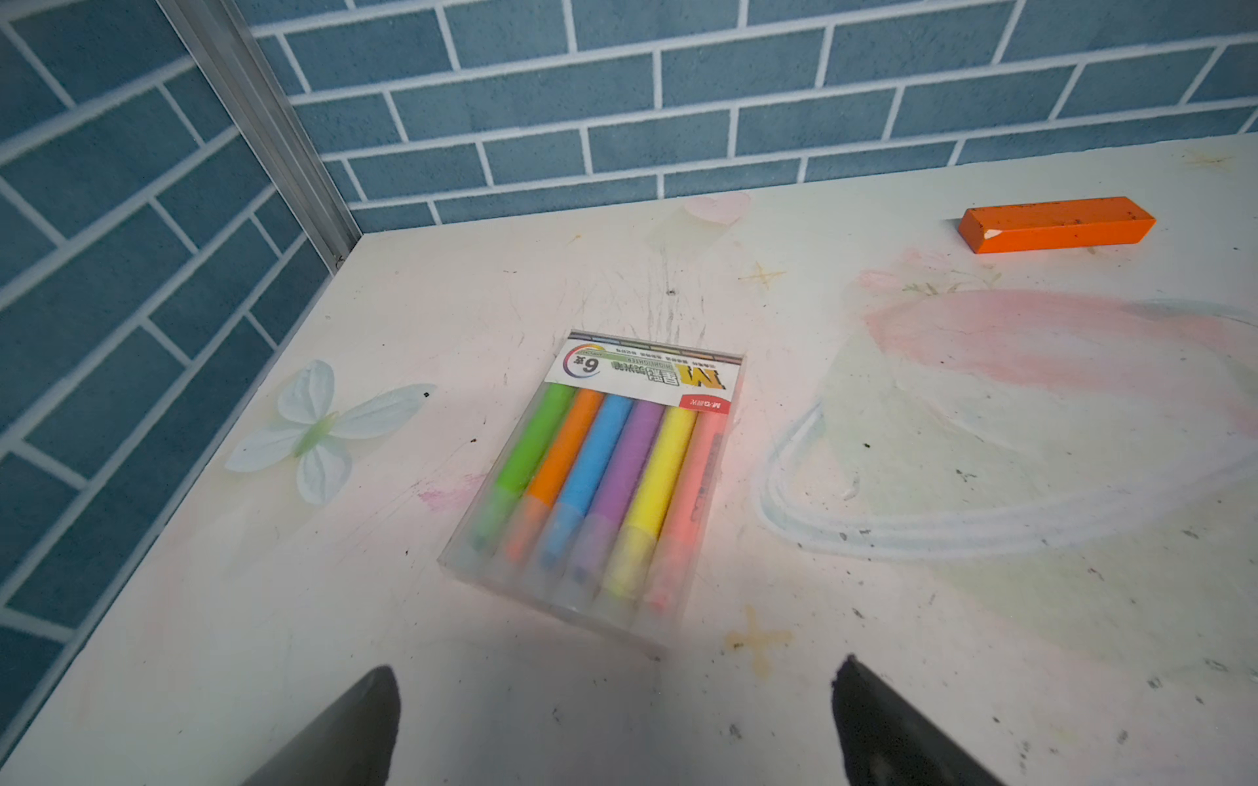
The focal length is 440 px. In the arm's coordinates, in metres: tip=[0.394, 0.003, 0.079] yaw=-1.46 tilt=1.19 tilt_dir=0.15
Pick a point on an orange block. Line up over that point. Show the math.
Orange block: at (1081, 222)
Going straight down, the gripper lands at: (639, 726)
Error right in the image ≈ 0.273 m
Error up in the image ≈ 0.228 m
Image right, in the arm's axes = (cos(yaw), sin(yaw)) = (cos(-1.46), sin(-1.46)) = (0.111, -0.994)
Image up, in the arm's axes = (-sin(yaw), cos(yaw)) = (0.994, 0.111)
Move = error right × image right + error up × image up = 0.273 × (0.111, -0.994) + 0.228 × (0.994, 0.111) = (0.257, -0.246) m
Goal = tip + move = (0.394, 0.003) + (0.257, -0.246) = (0.651, -0.243) m
Distance to move = √(0.257² + (-0.246)²) = 0.356 m
Lined up to begin with (within 0.02 m)? 0.356 ≥ 0.02, so no
